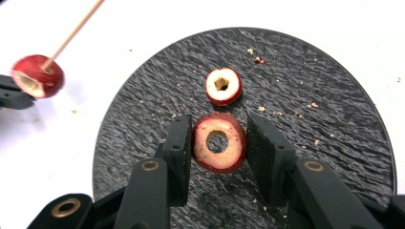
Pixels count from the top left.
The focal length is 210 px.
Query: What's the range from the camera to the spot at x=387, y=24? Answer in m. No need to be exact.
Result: That's 0.17 meters.
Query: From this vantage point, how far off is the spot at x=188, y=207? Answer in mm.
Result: Depth: 153 millimeters.
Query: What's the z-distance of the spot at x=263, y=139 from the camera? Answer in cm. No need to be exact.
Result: The depth is 8 centimeters.
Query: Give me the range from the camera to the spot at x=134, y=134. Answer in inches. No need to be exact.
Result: Around 7 inches.
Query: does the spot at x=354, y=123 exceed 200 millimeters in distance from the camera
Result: nope
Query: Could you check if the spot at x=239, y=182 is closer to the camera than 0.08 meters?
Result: nope
